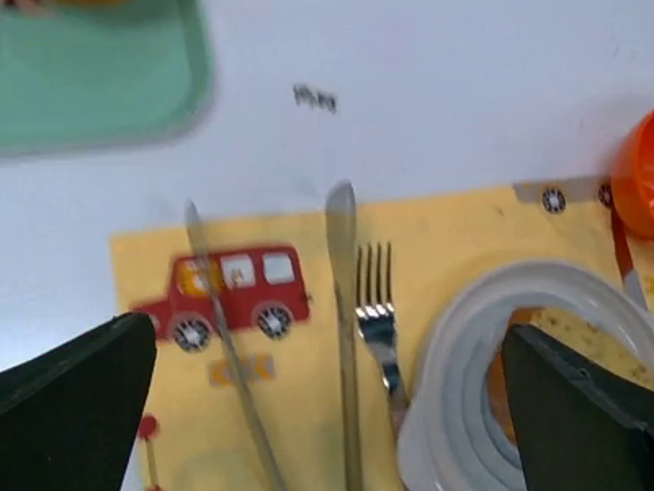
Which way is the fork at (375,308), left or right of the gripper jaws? I'm going with right.
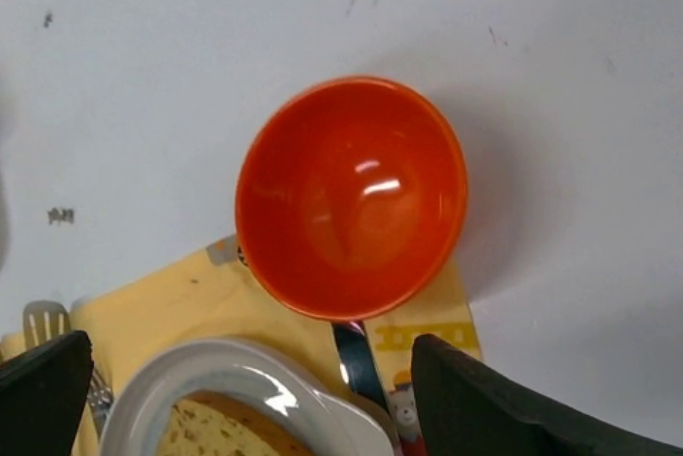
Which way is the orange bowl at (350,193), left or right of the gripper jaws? I'm going with right.
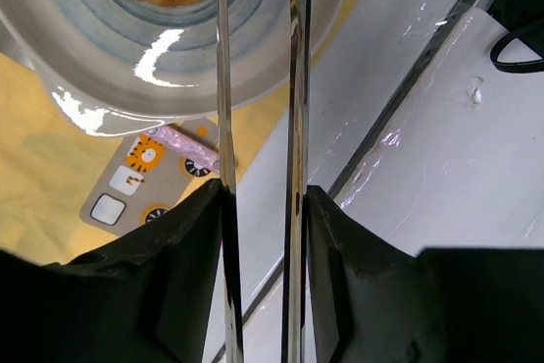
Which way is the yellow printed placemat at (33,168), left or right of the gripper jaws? I'm going with left.
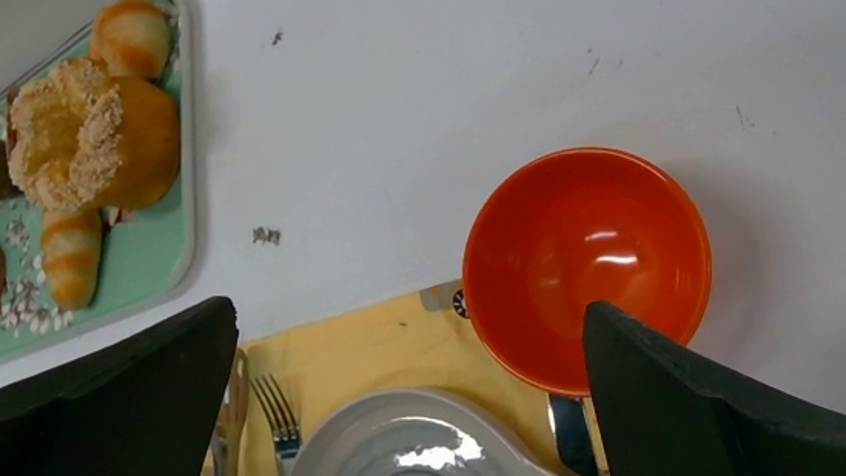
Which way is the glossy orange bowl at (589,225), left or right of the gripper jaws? I'm going with right.
